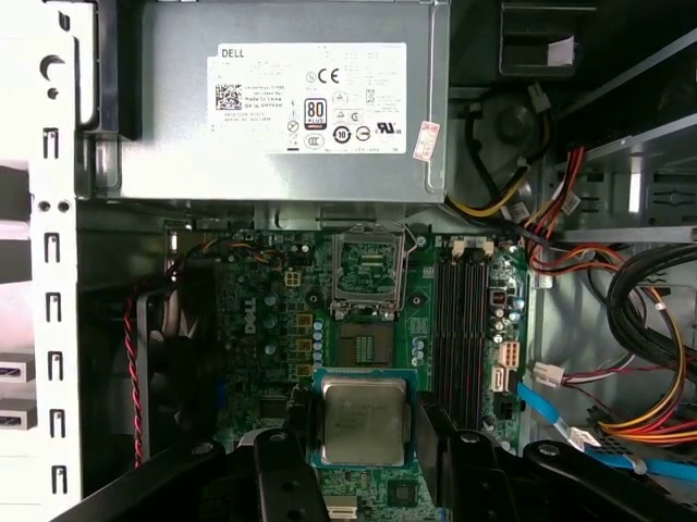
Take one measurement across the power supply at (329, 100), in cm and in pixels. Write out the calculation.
Physical size: about 11.9 cm
Edge pixels: (142, 97), (446, 102)
Size in the image = sqrt((446 - 142)^2 + (102 - 97)^2) = 304 px
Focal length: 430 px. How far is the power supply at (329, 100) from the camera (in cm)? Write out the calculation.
Depth = focal length * physical size / size in the image = 430 * 11.9 / 304 = 16.8 cm
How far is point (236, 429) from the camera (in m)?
0.322
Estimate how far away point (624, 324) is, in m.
0.278
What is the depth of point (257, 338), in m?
0.317
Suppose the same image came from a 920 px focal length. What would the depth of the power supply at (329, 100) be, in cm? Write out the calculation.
Depth = focal length * physical size / size in the image = 920 * 11.9 / 304 = 36.0 cm
